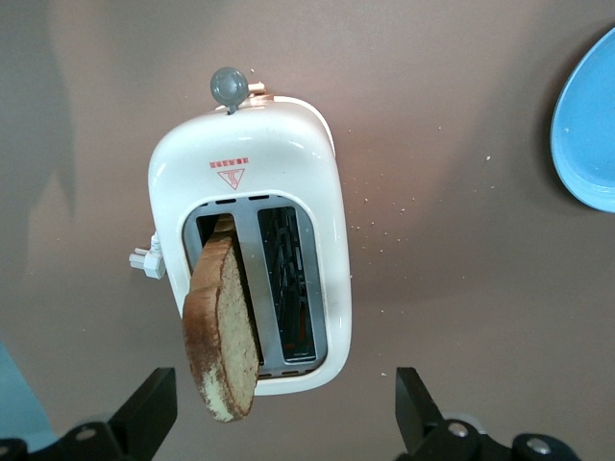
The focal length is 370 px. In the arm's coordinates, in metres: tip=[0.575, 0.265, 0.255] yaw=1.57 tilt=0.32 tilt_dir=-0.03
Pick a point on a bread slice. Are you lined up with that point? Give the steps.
Bread slice: pixel (218, 336)
Where the gripper would land: (296, 259)
Gap right in the picture ≈ -0.040 m
Gap up in the picture ≈ -0.008 m
Picture right, in the arm's axes = (cos(yaw), sin(yaw)) = (cos(1.57), sin(1.57)) = (0.001, 1.000)
Picture up, in the arm's axes = (-sin(yaw), cos(yaw)) = (-1.000, 0.001)
Move = gap right × picture right + gap up × picture up = -0.040 × (0.001, 1.000) + (-0.008) × (-1.000, 0.001) = (0.008, -0.040) m
Goal = tip + move = (0.575, 0.265) + (0.008, -0.040) = (0.583, 0.225) m
Length of the move = √(0.008² + (-0.040)²) = 0.041 m
Lined up (within 0.02 m)? 0.041 ≥ 0.02, so no
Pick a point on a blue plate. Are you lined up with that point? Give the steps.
Blue plate: pixel (583, 119)
Where the gripper would land: (296, 259)
Gap right in the picture ≈ 0.287 m
Gap up in the picture ≈ 0.075 m
Picture right, in the arm's axes = (cos(yaw), sin(yaw)) = (cos(1.57), sin(1.57)) = (0.001, 1.000)
Picture up, in the arm's axes = (-sin(yaw), cos(yaw)) = (-1.000, 0.001)
Move = gap right × picture right + gap up × picture up = 0.287 × (0.001, 1.000) + 0.075 × (-1.000, 0.001) = (-0.075, 0.287) m
Goal = tip + move = (0.575, 0.265) + (-0.075, 0.287) = (0.500, 0.552) m
Length of the move = √((-0.075)² + 0.287²) = 0.297 m
Lined up (within 0.02 m)? 0.297 ≥ 0.02, so no
